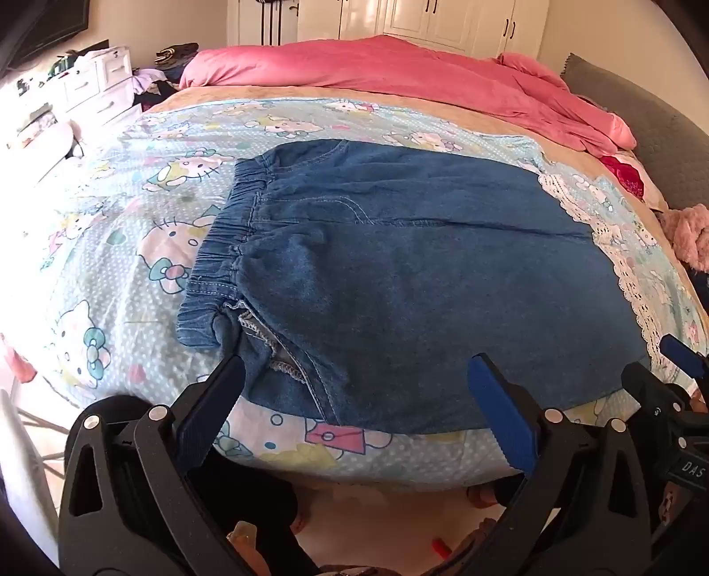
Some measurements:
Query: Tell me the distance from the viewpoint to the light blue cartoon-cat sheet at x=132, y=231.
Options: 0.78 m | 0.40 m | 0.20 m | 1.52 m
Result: 0.20 m
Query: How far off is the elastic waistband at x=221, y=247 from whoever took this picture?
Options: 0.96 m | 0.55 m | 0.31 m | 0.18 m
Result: 0.18 m
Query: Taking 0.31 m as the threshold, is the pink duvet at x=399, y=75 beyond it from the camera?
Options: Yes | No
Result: Yes
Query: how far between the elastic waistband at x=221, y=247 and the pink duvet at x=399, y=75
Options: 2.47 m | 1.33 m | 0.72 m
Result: 0.72 m
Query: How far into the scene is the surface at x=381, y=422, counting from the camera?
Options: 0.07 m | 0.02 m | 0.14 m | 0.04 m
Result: 0.14 m
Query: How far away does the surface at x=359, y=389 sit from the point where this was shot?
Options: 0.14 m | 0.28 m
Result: 0.14 m
